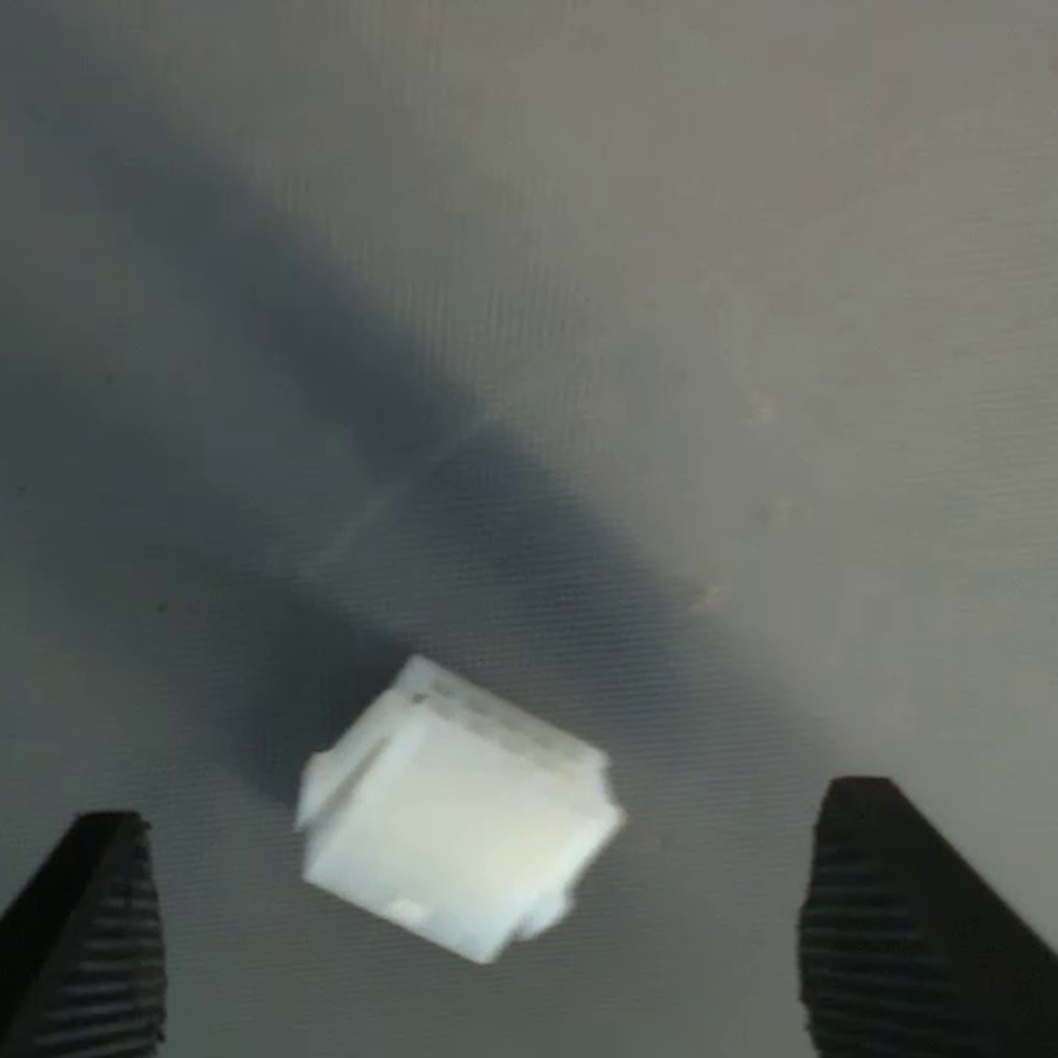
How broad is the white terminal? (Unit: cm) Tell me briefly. About 2.9 centimeters across.
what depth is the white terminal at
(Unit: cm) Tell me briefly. Approximately 13.4 centimeters.
